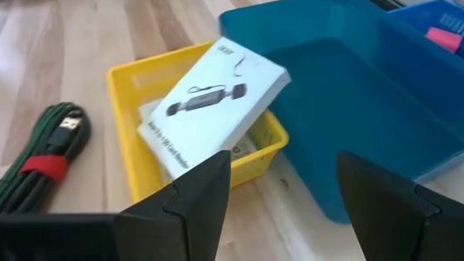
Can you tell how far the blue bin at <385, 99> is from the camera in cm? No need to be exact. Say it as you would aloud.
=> thirty-one centimetres
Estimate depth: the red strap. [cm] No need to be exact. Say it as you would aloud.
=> twenty-three centimetres
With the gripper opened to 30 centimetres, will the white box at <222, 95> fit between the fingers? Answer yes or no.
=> yes
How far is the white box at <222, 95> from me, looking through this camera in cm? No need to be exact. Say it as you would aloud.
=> twenty-two centimetres
